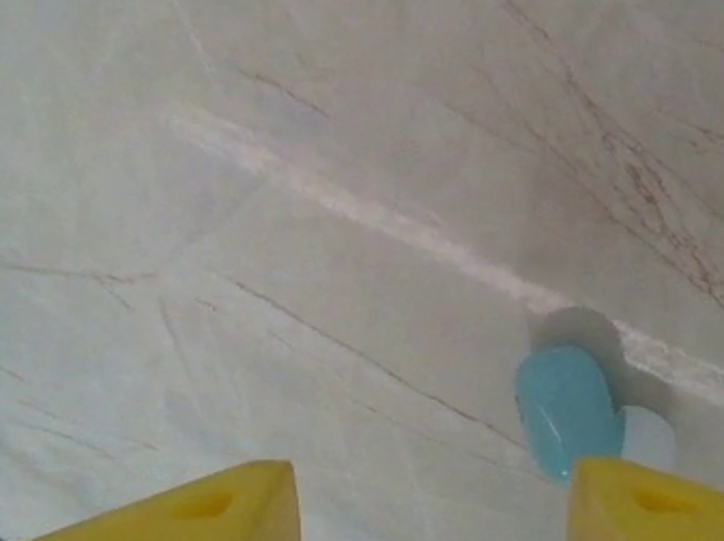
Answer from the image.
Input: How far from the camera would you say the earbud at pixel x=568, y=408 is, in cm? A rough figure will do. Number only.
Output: 13
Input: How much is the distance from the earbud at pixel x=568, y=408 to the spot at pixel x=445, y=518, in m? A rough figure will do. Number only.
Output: 0.04
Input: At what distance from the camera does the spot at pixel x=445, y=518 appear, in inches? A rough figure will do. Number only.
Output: 6
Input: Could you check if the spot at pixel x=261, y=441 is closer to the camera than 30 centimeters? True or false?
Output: true
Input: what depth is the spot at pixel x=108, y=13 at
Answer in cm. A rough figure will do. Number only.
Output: 15
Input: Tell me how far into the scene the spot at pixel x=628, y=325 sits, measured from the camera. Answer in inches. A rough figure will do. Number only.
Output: 5
